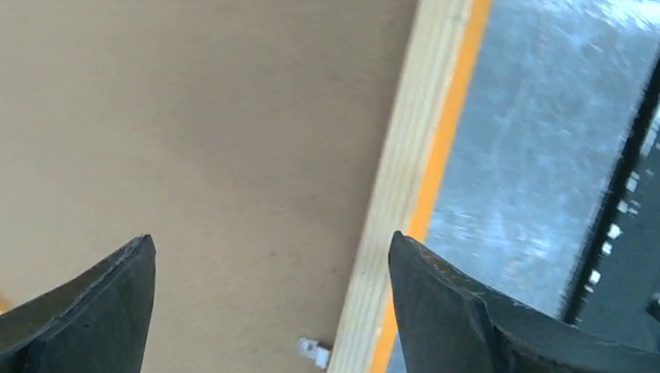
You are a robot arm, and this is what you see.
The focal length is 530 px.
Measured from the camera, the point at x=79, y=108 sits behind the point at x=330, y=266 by 6.2 cm.
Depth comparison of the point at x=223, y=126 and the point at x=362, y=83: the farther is the point at x=223, y=126.
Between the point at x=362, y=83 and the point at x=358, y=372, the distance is 10.1 cm.
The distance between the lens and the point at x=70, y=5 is 25.7 cm.
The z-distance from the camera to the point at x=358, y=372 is 18.4 cm.
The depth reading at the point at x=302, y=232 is 20.6 cm.
